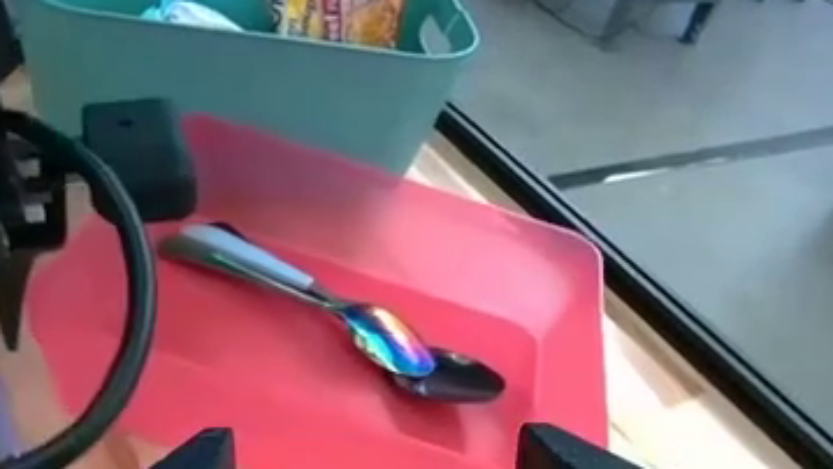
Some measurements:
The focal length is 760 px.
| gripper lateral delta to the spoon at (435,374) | Right: 4.6 cm |
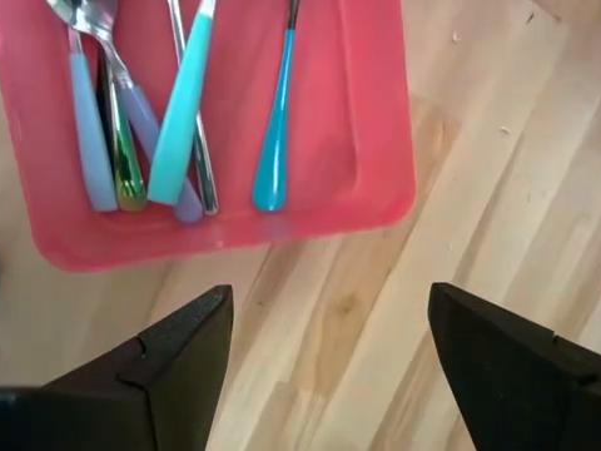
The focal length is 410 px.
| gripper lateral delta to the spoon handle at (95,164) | Left: 12.5 cm |
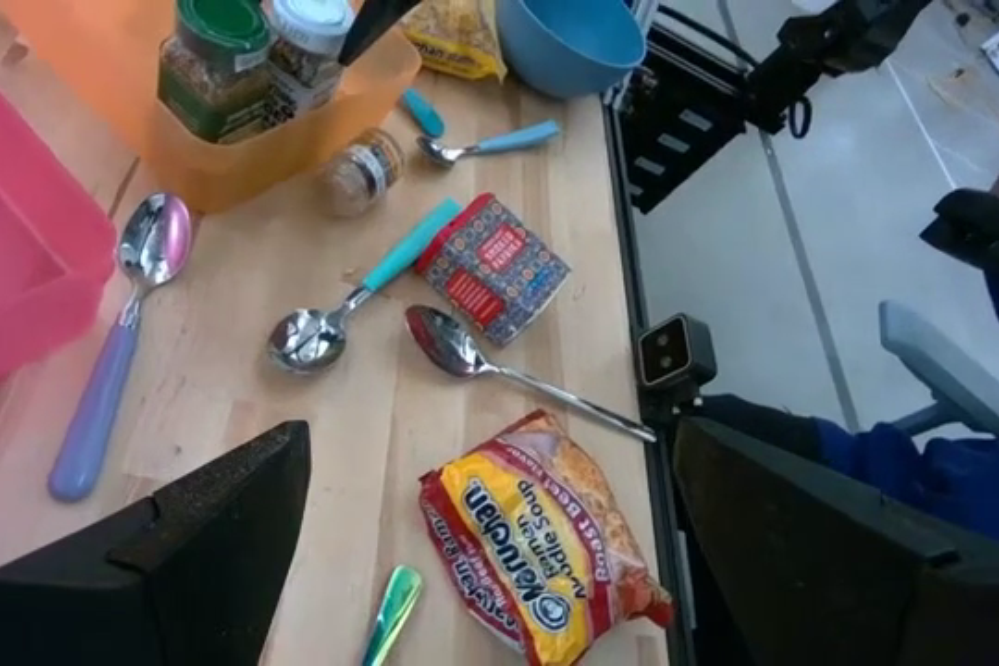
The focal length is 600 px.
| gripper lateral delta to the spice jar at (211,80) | Left: 12.6 cm |
